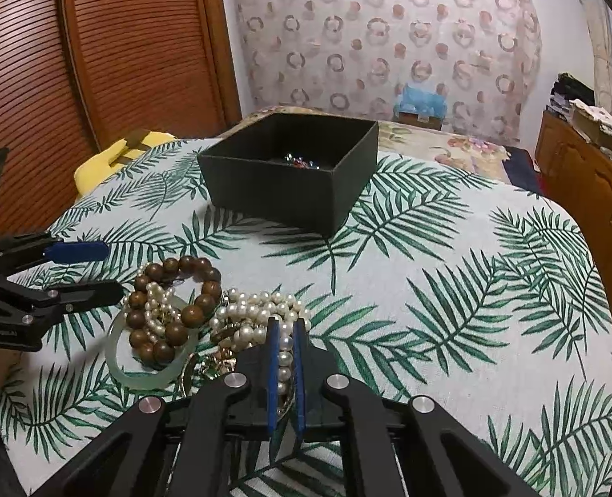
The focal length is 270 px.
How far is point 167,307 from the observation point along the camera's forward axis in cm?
15.2

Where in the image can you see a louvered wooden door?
[21,71]

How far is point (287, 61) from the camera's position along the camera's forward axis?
179.6cm

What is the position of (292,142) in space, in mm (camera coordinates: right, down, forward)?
(-14, -124, 303)

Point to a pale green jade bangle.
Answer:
[141,380]

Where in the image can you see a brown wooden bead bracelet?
(192, 315)

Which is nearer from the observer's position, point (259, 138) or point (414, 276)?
point (414, 276)

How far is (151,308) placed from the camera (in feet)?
0.496

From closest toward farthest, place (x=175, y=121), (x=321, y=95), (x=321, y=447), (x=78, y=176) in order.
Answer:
(x=321, y=447), (x=78, y=176), (x=175, y=121), (x=321, y=95)

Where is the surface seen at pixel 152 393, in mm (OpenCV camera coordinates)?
(-88, 84, 124)

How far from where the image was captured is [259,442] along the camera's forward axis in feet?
0.352

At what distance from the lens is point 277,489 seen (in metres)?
0.089

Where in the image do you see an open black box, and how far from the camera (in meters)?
(279, 191), 0.205 meters

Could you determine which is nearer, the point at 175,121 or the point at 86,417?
the point at 86,417

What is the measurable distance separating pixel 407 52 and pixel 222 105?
1342 millimetres

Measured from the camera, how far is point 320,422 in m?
0.063

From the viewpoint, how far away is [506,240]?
7.73 inches

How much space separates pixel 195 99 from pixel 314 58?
114.7 cm

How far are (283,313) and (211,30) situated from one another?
1.464 meters

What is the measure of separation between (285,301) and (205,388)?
88 millimetres

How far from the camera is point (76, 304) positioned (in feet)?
0.381

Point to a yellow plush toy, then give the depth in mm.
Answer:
[110,160], 572 mm
